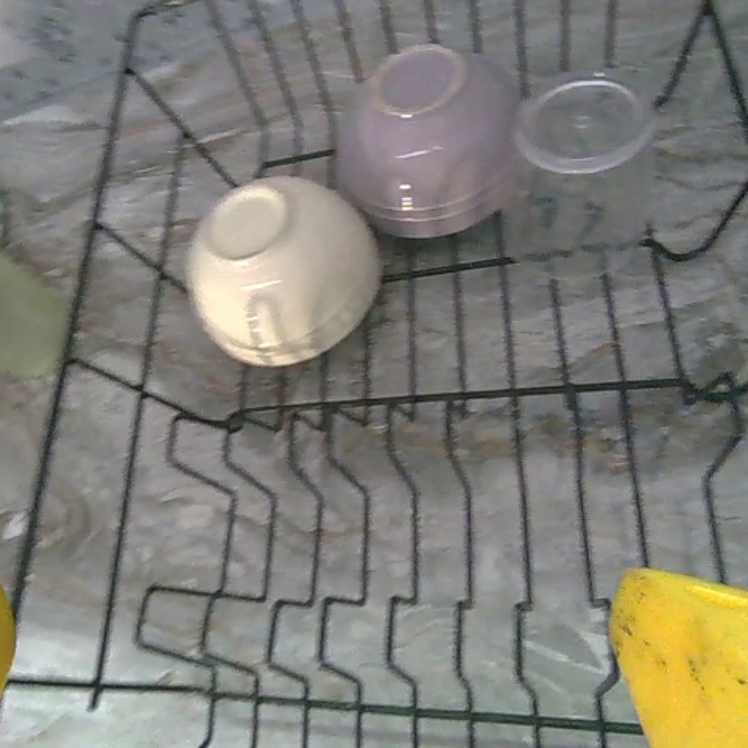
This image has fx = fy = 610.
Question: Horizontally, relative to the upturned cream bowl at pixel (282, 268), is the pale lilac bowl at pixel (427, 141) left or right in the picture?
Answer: right

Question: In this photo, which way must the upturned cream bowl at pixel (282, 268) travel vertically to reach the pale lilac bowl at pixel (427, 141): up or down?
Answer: up

